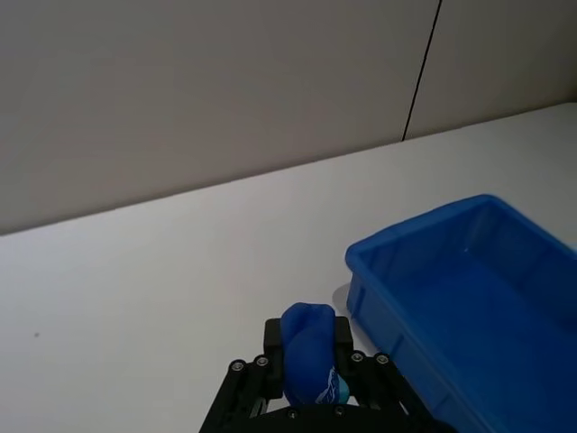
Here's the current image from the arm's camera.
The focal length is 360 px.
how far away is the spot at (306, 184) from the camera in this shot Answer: 17.8 inches
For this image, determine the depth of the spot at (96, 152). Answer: 14.2 inches
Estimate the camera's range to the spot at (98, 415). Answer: 9.4 inches
